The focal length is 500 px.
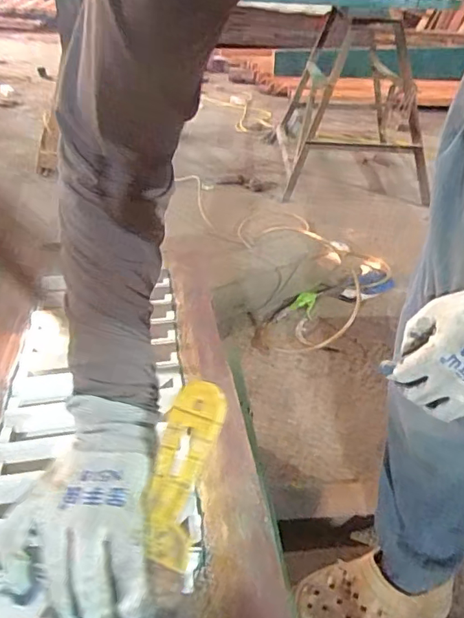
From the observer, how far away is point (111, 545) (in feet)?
1.016

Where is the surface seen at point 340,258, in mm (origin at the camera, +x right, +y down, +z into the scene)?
(325, -151, 1492)

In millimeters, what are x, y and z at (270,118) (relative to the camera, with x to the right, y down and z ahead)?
(175, -859, 2228)

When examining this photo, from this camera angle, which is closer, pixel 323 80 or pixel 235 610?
pixel 235 610

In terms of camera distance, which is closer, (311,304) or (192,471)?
(192,471)

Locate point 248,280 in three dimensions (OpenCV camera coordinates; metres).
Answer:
(0.044, -0.076, 1.305)

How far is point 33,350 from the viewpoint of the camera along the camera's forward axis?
560 mm

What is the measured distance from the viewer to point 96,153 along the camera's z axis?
0.329 metres

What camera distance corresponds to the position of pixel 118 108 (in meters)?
0.335

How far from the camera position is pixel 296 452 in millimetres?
964

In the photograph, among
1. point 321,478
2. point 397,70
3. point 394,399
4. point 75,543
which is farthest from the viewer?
point 397,70

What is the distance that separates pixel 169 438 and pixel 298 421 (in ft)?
2.383

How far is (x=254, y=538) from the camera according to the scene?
38.6cm

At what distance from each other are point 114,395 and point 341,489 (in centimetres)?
60.9

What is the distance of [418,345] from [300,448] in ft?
1.817

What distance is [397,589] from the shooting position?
66.4 centimetres

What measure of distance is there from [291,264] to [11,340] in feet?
2.987

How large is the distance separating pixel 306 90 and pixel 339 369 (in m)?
1.498

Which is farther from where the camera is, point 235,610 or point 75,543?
point 235,610

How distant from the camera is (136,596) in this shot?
1.008ft

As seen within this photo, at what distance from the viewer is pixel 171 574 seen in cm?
33.0

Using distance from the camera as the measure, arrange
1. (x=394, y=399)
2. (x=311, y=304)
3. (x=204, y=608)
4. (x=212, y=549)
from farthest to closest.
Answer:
(x=311, y=304) → (x=394, y=399) → (x=212, y=549) → (x=204, y=608)

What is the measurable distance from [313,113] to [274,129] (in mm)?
183
